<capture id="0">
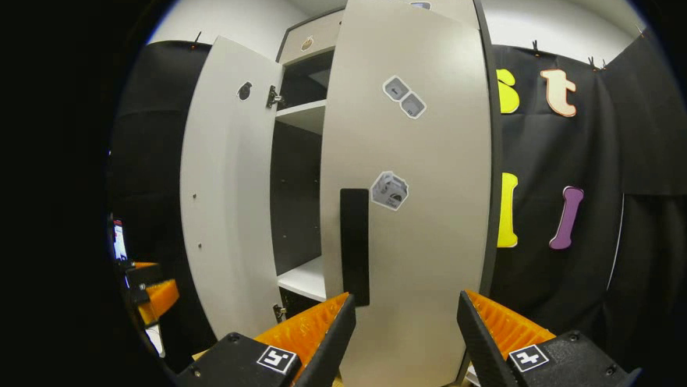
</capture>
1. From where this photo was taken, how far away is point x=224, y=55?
~42.4 centimetres
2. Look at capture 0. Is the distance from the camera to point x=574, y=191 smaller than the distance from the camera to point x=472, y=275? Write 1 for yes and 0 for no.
0
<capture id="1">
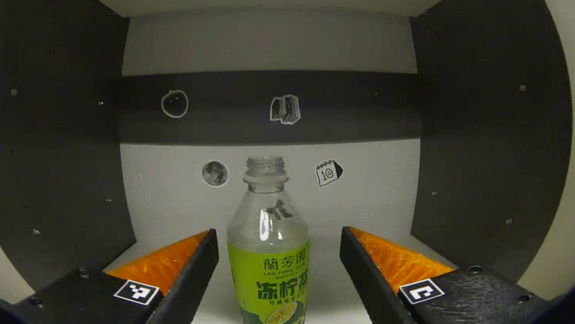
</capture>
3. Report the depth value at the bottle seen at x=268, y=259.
~14.7 centimetres
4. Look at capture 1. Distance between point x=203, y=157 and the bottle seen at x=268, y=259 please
~23.3 centimetres
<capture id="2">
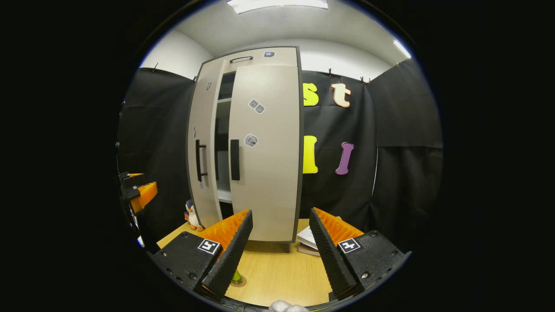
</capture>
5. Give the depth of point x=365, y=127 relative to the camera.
~95.7 centimetres
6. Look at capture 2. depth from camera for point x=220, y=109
~58.9 centimetres
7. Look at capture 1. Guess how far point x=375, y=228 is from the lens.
~39.6 centimetres
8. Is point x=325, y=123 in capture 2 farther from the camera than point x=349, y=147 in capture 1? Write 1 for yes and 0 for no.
1
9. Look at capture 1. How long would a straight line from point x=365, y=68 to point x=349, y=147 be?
~13.8 centimetres
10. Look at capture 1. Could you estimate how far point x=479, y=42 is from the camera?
~19.9 centimetres
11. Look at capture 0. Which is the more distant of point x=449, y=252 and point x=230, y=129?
point x=230, y=129
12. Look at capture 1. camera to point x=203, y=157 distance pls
~34.0 centimetres
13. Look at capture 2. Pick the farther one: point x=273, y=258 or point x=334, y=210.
point x=334, y=210
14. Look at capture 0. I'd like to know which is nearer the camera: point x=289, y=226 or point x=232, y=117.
point x=232, y=117
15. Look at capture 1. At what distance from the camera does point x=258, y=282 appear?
~15.4 centimetres
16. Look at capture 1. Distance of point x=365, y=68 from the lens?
~33.9 centimetres
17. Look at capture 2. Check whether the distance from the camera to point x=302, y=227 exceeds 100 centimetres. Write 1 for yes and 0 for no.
0
